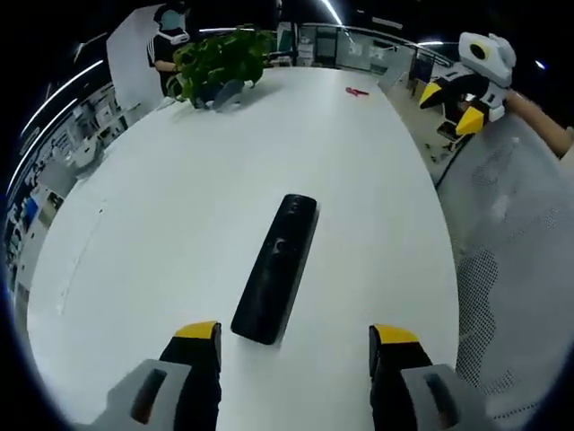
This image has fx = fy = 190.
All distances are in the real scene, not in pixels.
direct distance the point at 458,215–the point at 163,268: 38.7cm
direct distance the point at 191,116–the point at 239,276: 54.6cm
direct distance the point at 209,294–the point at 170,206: 14.9cm
